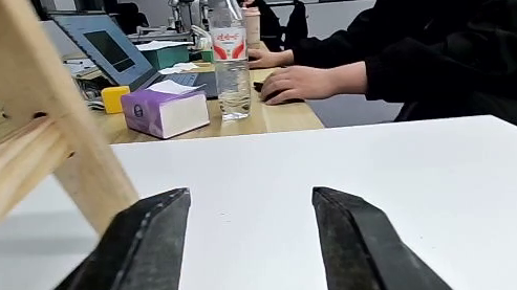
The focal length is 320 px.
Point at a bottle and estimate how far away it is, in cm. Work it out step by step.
Location: (229, 28)
Edges: (214, 50), (245, 47)
Size in pixels = √((245 - 214)² + (50 - 47)²) = 31 px
Physical size ≈ 5.4 cm
Depth = focal length · physical size / size in pixels = 320 · 5.4 / 31 = 55.7 cm
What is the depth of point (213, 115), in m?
0.618
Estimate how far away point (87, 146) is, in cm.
19.9
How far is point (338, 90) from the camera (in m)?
0.677
